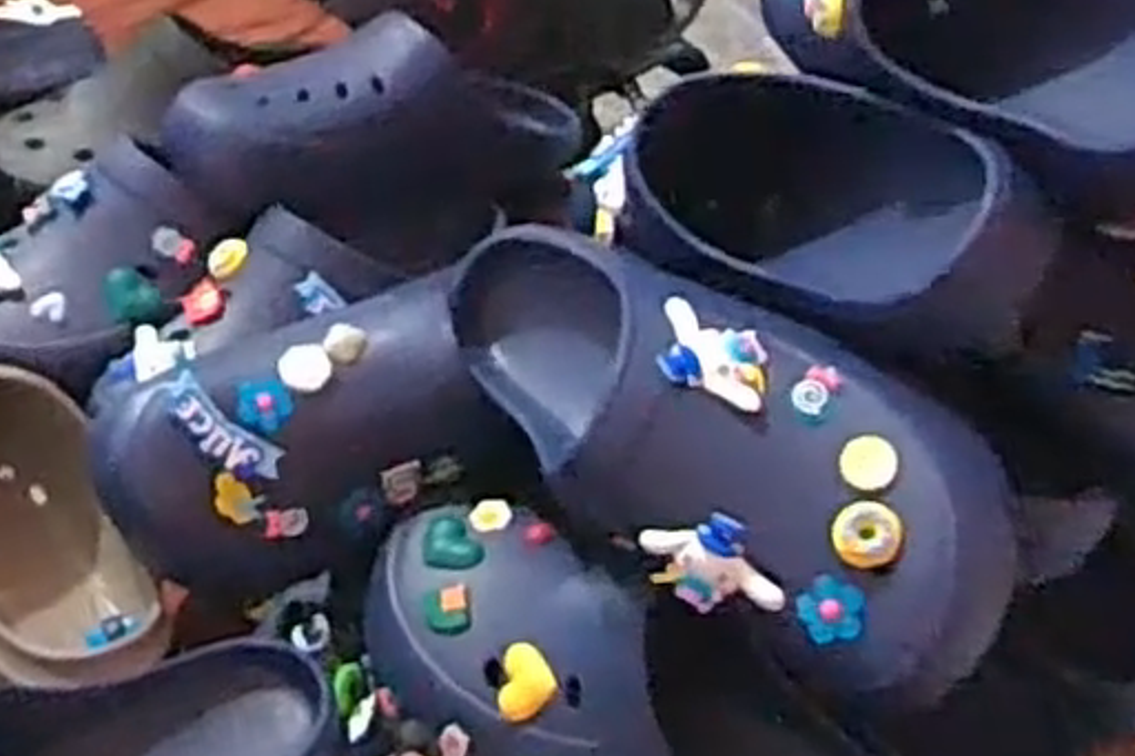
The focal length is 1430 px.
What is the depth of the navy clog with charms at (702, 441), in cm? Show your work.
Opposite edges: (459, 271), (999, 635)
Real size ≈ 27.4 cm
Size in the image = √((999 − 459)² + (635 − 271)²) = 651 px
Depth = focal length × real size ÷ size in the image = 1430 × 27.4 ÷ 651 = 60.2 cm
